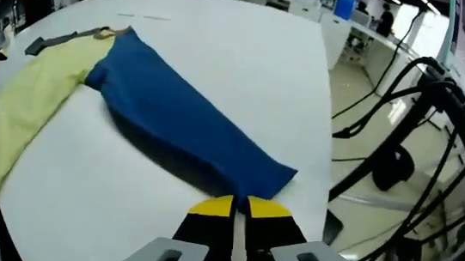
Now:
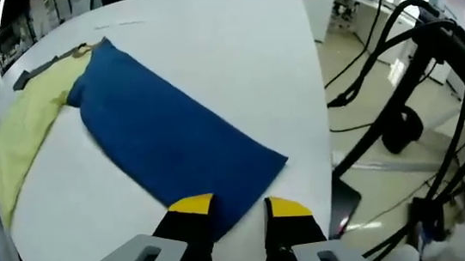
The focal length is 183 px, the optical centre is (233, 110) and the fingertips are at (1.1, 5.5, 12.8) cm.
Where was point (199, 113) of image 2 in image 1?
[217, 119]
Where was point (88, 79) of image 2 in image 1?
[111, 64]
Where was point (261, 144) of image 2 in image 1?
[272, 158]
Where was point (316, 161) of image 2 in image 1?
[315, 183]
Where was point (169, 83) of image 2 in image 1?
[191, 86]
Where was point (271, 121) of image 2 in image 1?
[282, 140]
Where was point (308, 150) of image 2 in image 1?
[310, 172]
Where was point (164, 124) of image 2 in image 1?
[185, 125]
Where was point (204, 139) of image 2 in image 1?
[222, 144]
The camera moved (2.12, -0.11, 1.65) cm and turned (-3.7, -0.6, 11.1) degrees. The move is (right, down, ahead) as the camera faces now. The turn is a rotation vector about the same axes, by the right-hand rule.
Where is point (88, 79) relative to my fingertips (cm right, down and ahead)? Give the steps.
Same point in image 1: (111, 64)
Lens distortion: too large to triangulate
Depth ~ 21.1 cm
Right of the camera ~ -22.1 cm
Down from the camera ~ -4.8 cm
From the fingertips = (right, down, depth) - fingertips = (-22.1, -4.8, 21.1) - (1.1, 5.5, 12.8) = (-23.2, -10.3, 8.3) cm
Would the fingertips close on that exact spot? no
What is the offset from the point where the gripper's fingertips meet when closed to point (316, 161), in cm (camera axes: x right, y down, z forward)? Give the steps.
Same point in image 1: (315, 183)
Lens distortion: too large to triangulate
Depth ~ 13.5 cm
Right of the camera ~ 6.8 cm
Down from the camera ~ 4.2 cm
From the fingertips = (right, down, depth) - fingertips = (6.8, 4.2, 13.5) - (1.1, 5.5, 12.8) = (5.7, -1.3, 0.7) cm
Would the fingertips close on that exact spot? no
